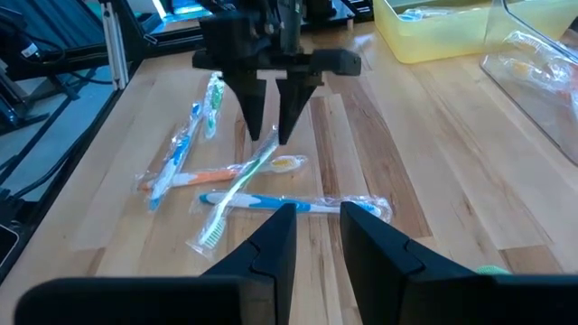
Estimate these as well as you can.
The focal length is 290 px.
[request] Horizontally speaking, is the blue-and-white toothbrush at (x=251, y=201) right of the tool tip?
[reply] no
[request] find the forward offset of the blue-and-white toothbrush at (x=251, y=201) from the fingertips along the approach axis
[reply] 0.165 m
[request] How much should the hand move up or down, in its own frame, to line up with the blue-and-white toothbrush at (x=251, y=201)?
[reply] 0.085 m down
